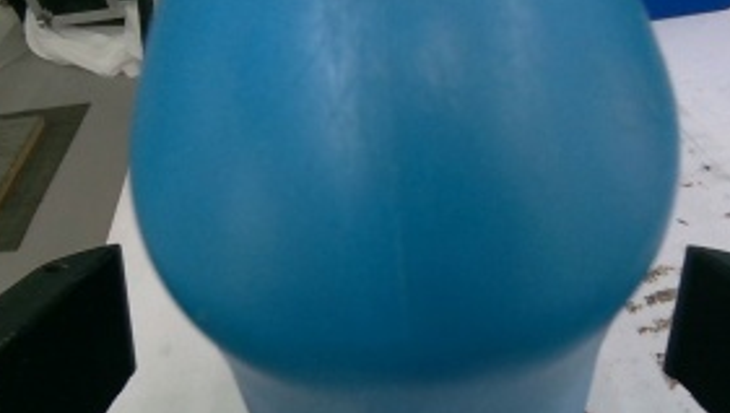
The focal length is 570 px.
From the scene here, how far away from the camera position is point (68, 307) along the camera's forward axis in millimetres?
74

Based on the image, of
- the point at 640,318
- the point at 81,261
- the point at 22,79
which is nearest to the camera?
the point at 81,261

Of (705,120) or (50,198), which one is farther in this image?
(50,198)

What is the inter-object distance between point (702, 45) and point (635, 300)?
0.21 m

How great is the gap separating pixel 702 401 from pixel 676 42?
0.33 meters

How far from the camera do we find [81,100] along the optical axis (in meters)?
1.69

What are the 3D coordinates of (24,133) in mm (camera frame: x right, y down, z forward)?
(-949, -202, 1543)

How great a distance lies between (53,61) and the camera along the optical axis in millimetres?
1895

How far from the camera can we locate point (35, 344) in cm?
6.6

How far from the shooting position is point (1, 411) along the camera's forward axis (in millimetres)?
59

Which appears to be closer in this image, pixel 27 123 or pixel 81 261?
pixel 81 261

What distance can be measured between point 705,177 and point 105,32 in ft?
6.44

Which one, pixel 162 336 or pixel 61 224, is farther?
pixel 61 224

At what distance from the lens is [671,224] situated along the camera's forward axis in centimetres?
24.8

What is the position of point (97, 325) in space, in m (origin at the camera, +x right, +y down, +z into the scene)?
(-0.039, 0.018, 0.080)

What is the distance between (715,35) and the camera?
1.178 ft

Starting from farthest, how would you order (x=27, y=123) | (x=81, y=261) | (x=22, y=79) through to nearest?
(x=22, y=79), (x=27, y=123), (x=81, y=261)

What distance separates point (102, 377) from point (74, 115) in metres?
1.77

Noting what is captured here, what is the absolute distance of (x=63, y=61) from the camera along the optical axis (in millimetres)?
1862

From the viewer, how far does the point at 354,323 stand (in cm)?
3.9

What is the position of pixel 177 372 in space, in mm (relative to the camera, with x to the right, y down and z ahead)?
(-74, 65, 216)

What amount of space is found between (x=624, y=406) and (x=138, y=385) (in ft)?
0.58
